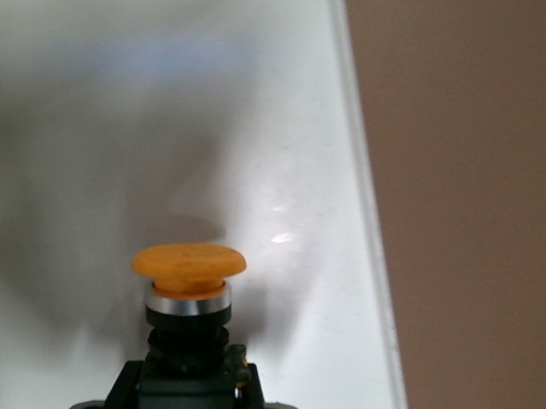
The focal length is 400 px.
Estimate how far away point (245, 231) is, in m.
0.180
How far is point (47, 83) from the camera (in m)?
0.167
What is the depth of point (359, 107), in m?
0.176
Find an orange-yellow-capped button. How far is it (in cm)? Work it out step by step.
Pixel: (186, 270)
Opposite edges: (134, 270), (243, 270)
Size in pixels = 243 - 134 = 109 px
Real size ~ 4.1 cm
Distance from the camera = focal length * real size / size in pixels = 400 * 4.1 / 109 = 15.0 cm
